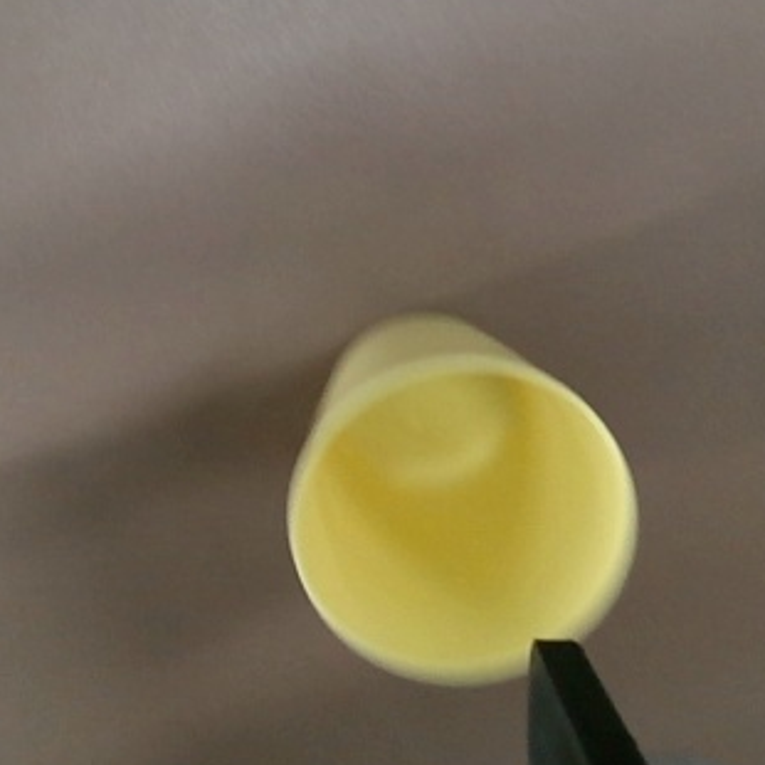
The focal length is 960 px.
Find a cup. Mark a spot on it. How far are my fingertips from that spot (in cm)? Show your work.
Where the fingertips would meet: at (256, 656), depth ~ 16.4 cm
Cup: at (460, 504), depth ~ 28.6 cm
Forward = object depth - fingertip depth = 28.6 - 16.4 = 12.2 cm
Right of the fingertips ~ 5.3 cm
Down from the fingertips ~ 0.1 cm
Total distance = sqrt(forward**2 + right**2 + down**2) = sqrt(12.2**2 + 5.3**2 + 0.1**2) = 13.3 cm
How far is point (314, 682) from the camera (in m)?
0.32
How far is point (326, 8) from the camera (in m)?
0.27
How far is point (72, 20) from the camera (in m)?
0.27
